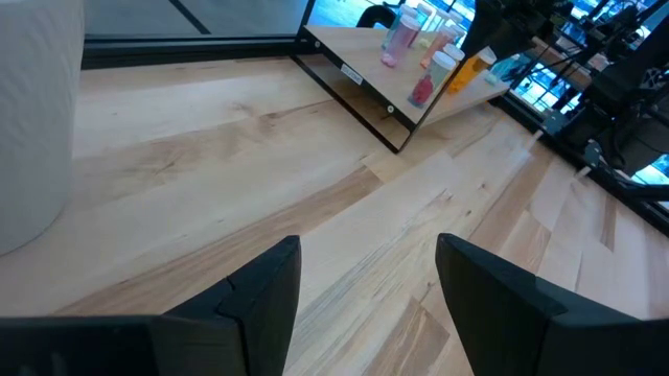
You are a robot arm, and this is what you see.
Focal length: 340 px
> In this image, how far are the gripper's fingertips from the small bottle @ (442, 64)?
1: 13 inches 2: 24 inches 3: 46 inches
1
> Which one, up or down in the camera frame, makes the tool point straight at the white plant pot @ (40, 22)?
1: up 2: down
1
> How far into the scene is the white plant pot @ (40, 22), counting from the camera?
1: 2 inches 2: 4 inches 3: 8 inches
2
> Should the TCP slide left or right to align with the white plant pot @ (40, 22)?
1: left 2: right
1
